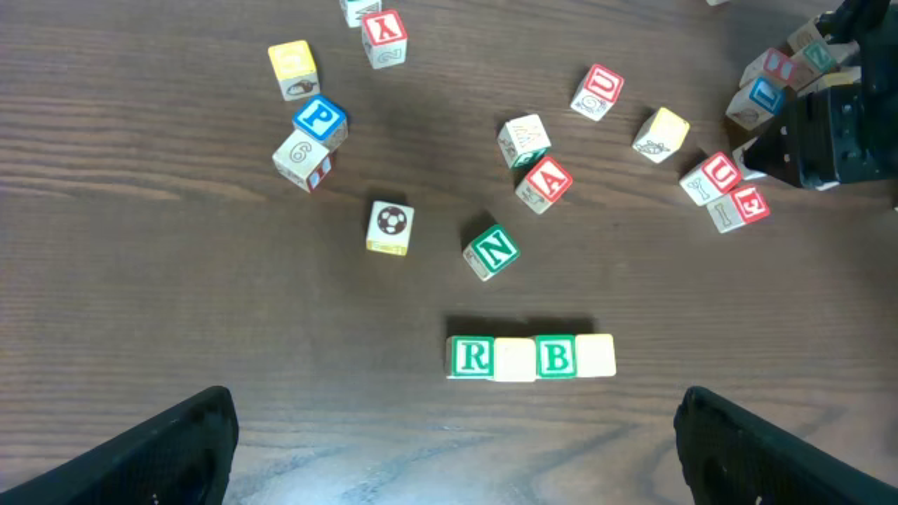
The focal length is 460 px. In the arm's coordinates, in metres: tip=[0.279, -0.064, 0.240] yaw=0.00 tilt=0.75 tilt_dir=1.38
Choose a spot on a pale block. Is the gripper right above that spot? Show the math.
Pale block: at (515, 349)
Going straight down, the gripper lands at: (388, 390)
Offset right in the image ≈ 0.086 m
Offset up in the image ≈ 0.029 m
Image right, in the arm's axes = (cos(yaw), sin(yaw)) = (cos(0.00), sin(0.00)) = (1.000, 0.000)
Image up, in the arm's axes = (-sin(yaw), cos(yaw)) = (0.000, 1.000)
Move = offset right × image right + offset up × image up = 0.086 × (1.000, 0.000) + 0.029 × (0.000, 1.000) = (0.086, 0.029) m
Goal = tip + move = (0.279, -0.064) + (0.086, 0.029) = (0.365, -0.035) m
Distance to move = √(0.086² + 0.029²) = 0.091 m
Lined up (within 0.02 m)? 0.091 ≥ 0.02, so no
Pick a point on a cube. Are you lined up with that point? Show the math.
Cube: at (291, 55)
Going straight down, the gripper lands at: (388, 390)
Offset right in the image ≈ -0.088 m
Offset up in the image ≈ 0.246 m
Image right, in the arm's axes = (cos(yaw), sin(yaw)) = (cos(0.00), sin(0.00)) = (1.000, 0.000)
Image up, in the arm's axes = (-sin(yaw), cos(yaw)) = (0.000, 1.000)
Move = offset right × image right + offset up × image up = -0.088 × (1.000, 0.000) + 0.246 × (0.000, 1.000) = (-0.088, 0.246) m
Goal = tip + move = (0.279, -0.064) + (-0.088, 0.246) = (0.191, 0.182) m
Distance to move = √((-0.088)² + 0.246²) = 0.261 m
Lined up (within 0.02 m)? 0.261 ≥ 0.02, so no
